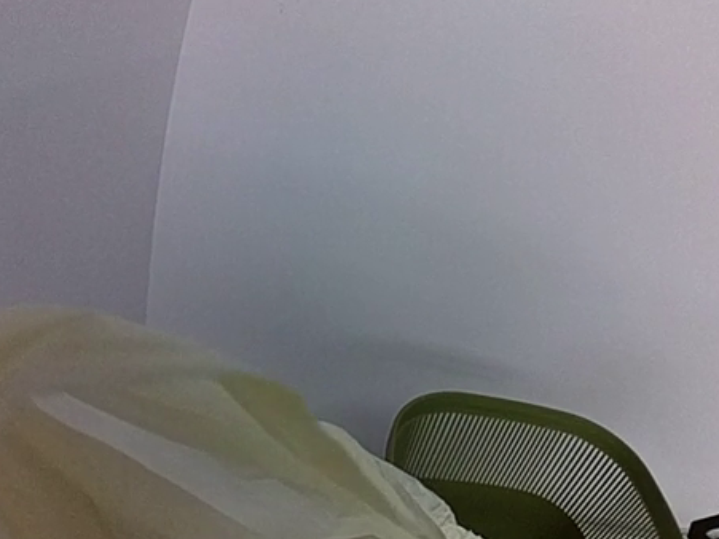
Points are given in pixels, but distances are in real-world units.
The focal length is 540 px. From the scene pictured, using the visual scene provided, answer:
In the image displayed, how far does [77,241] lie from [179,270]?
8.24 inches

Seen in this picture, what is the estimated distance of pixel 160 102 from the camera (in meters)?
0.524

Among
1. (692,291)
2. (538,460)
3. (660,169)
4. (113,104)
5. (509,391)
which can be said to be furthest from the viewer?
(509,391)

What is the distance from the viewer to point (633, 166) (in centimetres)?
53.4

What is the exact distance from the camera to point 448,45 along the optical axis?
504 millimetres

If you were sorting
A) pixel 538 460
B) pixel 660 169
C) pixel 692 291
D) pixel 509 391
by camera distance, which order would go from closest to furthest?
pixel 538 460, pixel 660 169, pixel 692 291, pixel 509 391

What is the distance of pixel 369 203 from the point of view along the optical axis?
58.6 centimetres

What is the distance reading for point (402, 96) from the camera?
53.1 cm

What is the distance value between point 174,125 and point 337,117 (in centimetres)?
18.2

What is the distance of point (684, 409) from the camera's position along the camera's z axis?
0.665 m

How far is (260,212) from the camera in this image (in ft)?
1.978

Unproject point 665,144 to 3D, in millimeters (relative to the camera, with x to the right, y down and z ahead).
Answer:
(332, -141, 518)

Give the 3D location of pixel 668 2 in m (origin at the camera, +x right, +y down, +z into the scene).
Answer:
(0.314, -0.283, 0.453)

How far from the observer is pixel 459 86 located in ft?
1.708

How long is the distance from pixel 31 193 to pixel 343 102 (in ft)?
1.039

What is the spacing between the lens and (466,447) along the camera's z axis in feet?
1.563

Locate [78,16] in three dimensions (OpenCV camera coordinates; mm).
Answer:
(-201, -179, 324)

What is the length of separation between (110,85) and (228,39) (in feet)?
0.512

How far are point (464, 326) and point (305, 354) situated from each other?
203mm

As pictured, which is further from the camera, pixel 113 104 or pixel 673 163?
pixel 673 163

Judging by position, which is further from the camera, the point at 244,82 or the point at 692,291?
the point at 692,291

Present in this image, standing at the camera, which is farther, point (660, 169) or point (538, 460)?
point (660, 169)

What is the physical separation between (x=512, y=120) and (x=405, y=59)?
0.412 feet
